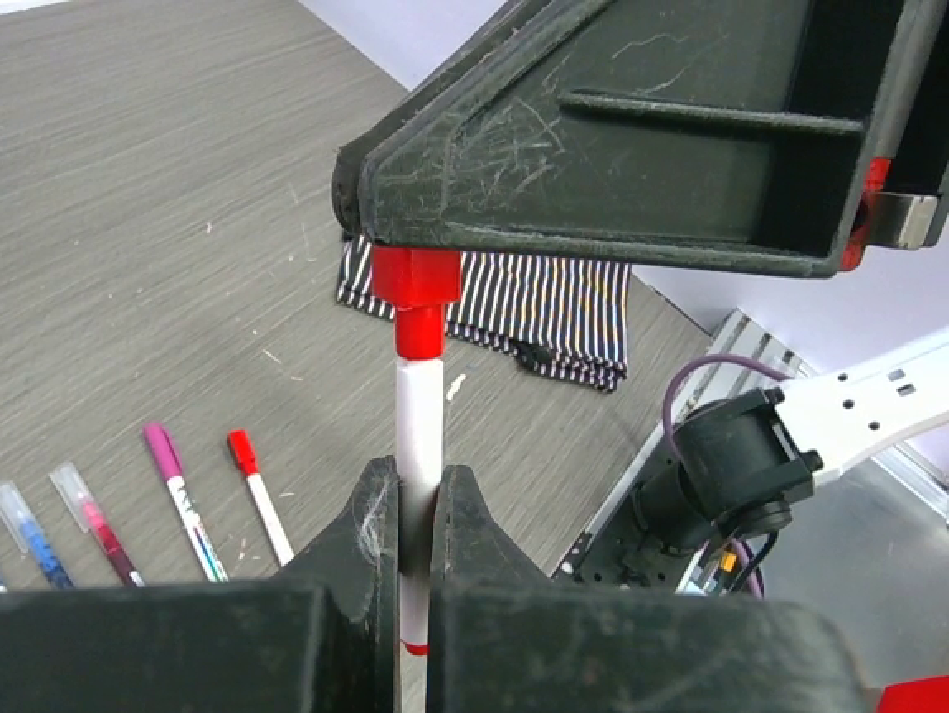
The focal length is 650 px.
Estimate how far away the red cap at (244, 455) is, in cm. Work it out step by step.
Actual size ~ 3.2 cm
Edge pixels: (234, 430), (251, 473)
Apparent size = sqrt((251 - 234)**2 + (473 - 430)**2) = 46 px
Depth = focal length * actual size / apparent size = 650 * 3.2 / 46 = 45.2 cm
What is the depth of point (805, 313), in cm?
66.9
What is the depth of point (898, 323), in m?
0.617
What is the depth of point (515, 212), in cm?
10.2
